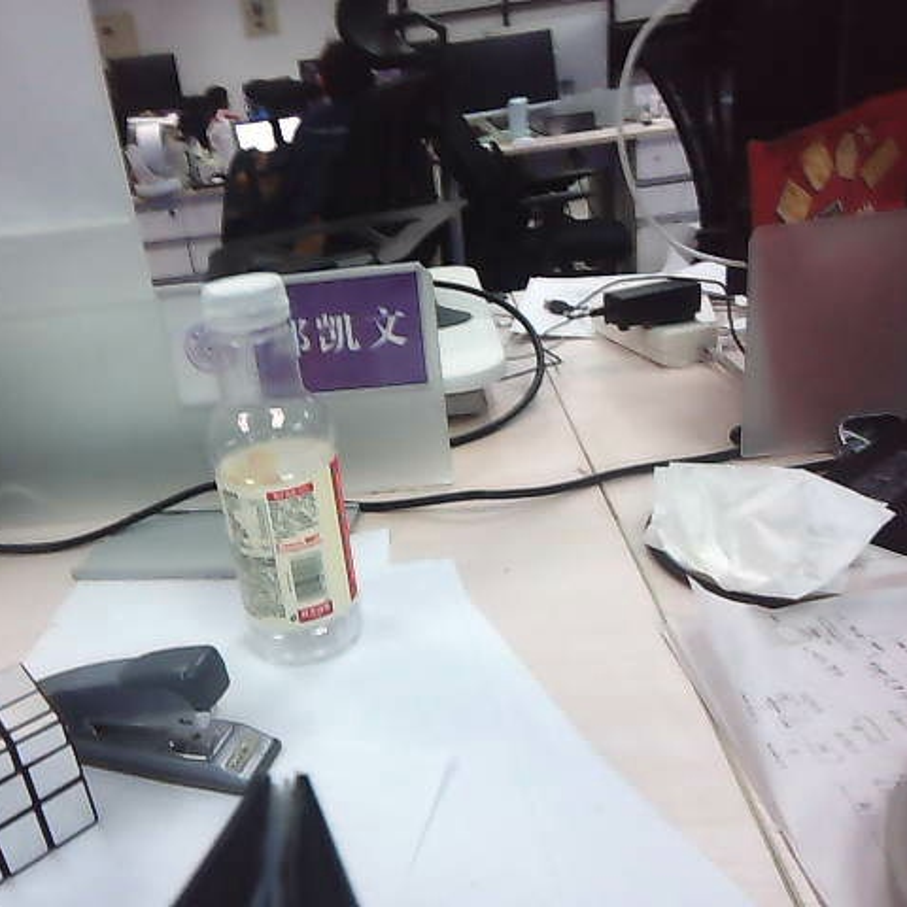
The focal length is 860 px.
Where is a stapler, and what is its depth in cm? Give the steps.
Location: (133, 713)
Edge pixels: (147, 655), (173, 781)
Size in pixels = sqrt((173 - 147)**2 + (781 - 655)**2) = 129 px
Real size ~ 5.7 cm
Distance = focal length * real size / size in pixels = 860 * 5.7 / 129 = 38.0 cm
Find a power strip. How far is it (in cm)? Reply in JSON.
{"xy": [671, 344], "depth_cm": 81.2}
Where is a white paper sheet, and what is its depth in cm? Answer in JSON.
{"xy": [830, 694], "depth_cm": 38.1}
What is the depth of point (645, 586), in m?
0.48
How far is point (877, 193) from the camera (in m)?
0.55
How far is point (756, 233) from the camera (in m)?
0.56
